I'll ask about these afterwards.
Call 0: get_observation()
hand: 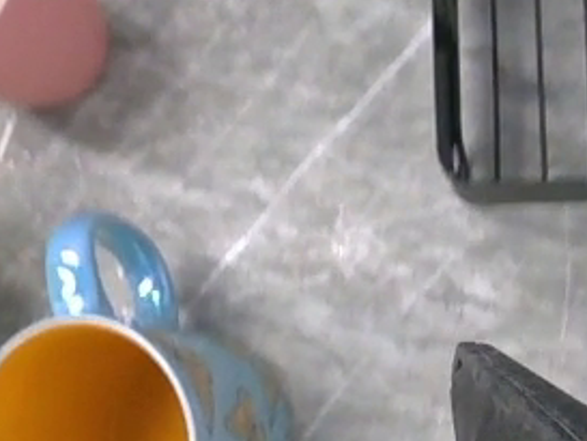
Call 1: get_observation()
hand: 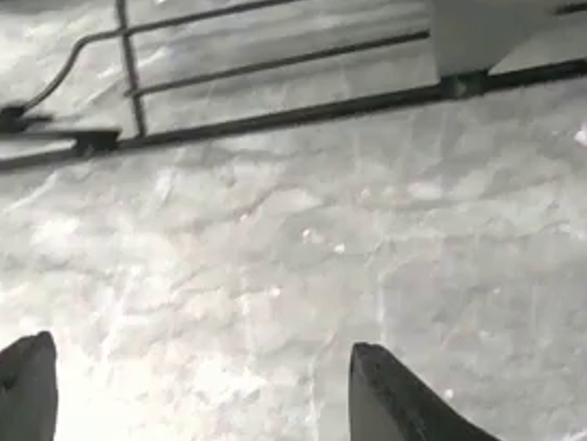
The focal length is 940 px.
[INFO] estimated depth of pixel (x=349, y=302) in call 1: 29.5 centimetres.
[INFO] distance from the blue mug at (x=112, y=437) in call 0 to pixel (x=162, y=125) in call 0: 14.5 centimetres.
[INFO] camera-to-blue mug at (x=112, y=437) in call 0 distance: 38.1 centimetres.
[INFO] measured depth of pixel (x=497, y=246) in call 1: 28.8 centimetres.
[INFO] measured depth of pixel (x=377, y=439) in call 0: 38.5 centimetres.
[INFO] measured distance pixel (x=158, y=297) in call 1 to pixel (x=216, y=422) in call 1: 4.5 centimetres.
